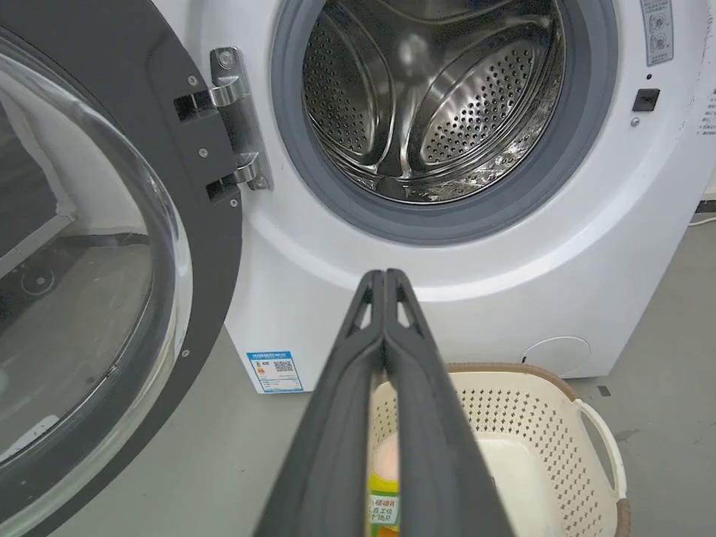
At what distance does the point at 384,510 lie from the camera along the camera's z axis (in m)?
0.384

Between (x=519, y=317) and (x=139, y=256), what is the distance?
448mm

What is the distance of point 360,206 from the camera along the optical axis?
42.6 centimetres

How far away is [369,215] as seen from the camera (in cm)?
43.2

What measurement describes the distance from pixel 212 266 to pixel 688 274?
100.2 cm

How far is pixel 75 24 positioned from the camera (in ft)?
0.720

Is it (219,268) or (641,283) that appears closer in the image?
(219,268)

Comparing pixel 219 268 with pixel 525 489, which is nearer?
pixel 219 268

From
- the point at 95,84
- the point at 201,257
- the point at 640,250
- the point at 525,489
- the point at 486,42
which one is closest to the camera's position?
the point at 95,84

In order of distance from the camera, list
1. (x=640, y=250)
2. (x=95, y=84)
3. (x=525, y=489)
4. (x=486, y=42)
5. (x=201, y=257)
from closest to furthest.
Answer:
(x=95, y=84) < (x=201, y=257) < (x=640, y=250) < (x=525, y=489) < (x=486, y=42)

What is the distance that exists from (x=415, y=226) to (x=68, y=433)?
0.372 metres

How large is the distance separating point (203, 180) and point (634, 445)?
68.7cm

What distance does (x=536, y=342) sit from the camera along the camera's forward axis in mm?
527

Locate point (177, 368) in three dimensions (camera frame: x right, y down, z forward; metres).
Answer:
(-0.171, 0.095, 0.360)

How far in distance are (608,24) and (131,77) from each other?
1.265ft

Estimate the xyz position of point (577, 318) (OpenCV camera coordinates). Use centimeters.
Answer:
(31.1, 7.3, 49.1)

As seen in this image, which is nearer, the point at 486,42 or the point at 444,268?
the point at 444,268

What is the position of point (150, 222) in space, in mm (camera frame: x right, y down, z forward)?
(-159, -35, 290)

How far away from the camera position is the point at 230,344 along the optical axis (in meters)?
0.771

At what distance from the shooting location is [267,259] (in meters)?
0.452

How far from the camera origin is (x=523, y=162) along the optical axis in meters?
0.421

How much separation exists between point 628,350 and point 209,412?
0.780 metres

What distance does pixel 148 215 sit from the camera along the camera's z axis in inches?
11.27
